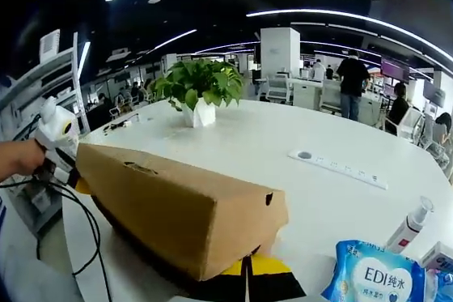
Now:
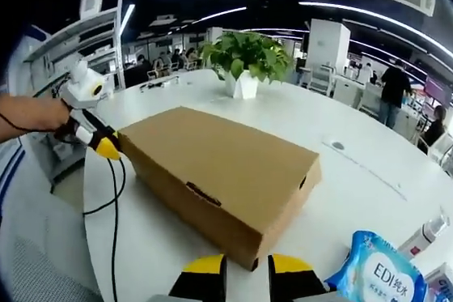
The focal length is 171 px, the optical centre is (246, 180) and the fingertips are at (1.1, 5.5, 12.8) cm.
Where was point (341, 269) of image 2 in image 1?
[330, 284]
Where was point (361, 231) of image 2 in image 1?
[343, 242]
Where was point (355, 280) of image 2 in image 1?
[347, 290]
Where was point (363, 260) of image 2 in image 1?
[351, 269]
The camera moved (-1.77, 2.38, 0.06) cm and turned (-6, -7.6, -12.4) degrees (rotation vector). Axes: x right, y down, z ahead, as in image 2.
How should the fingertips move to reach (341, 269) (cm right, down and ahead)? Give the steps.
In image 1: (330, 284)
Lens distortion: too large to triangulate
Estimated depth ≈ 15.6 cm
Right of the camera ≈ 11.1 cm
Down from the camera ≈ 10.3 cm
From the fingertips = (right, down, depth) − fingertips = (11.1, 10.3, 15.6) − (1.1, 5.5, 12.8) = (10.0, 4.8, 2.8) cm
Between the fingers? no
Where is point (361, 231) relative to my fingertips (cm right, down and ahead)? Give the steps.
In image 1: (343, 242)
Lens distortion: too large to triangulate
Estimated depth ≈ 18.7 cm
Right of the camera ≈ 15.7 cm
Down from the camera ≈ 7.0 cm
From the fingertips = (right, down, depth) − fingertips = (15.7, 7.0, 18.7) − (1.1, 5.5, 12.8) = (14.6, 1.5, 5.9) cm
Between the fingers? no
